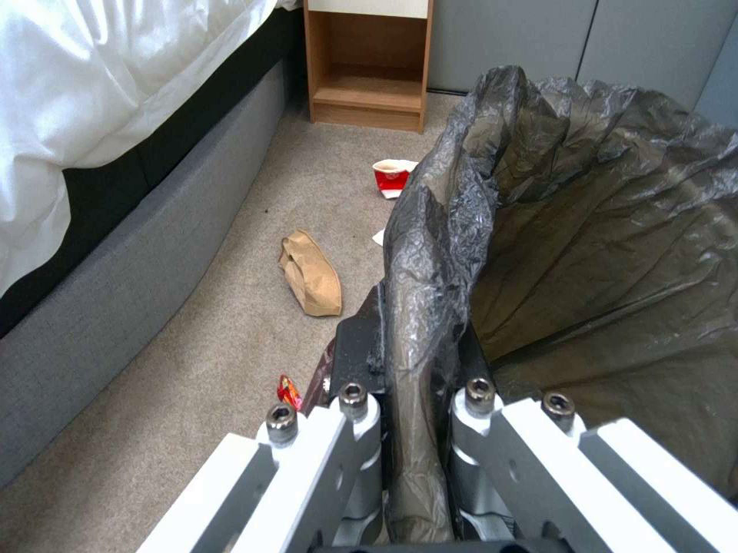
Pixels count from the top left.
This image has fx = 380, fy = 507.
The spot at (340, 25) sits 58.0in from the camera.
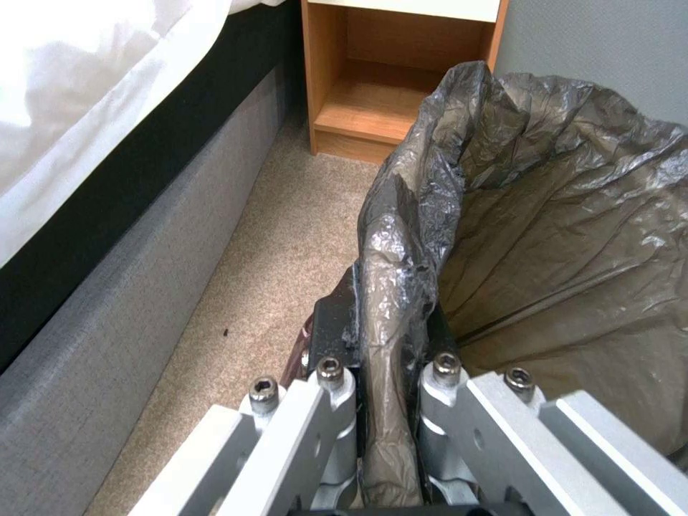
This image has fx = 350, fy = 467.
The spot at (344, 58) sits 40.6in from the camera.
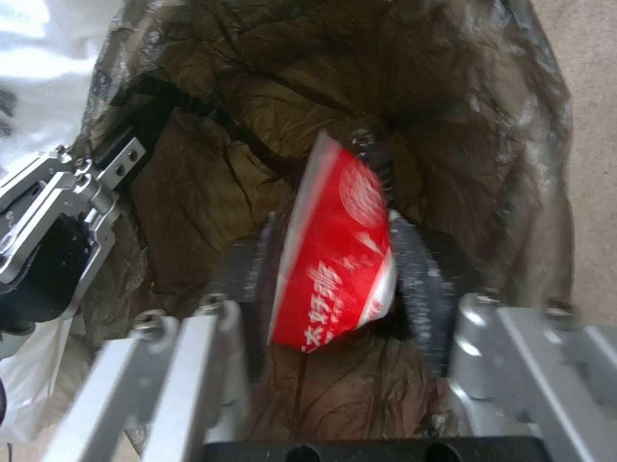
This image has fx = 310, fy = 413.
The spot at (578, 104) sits 18.4in from the camera.
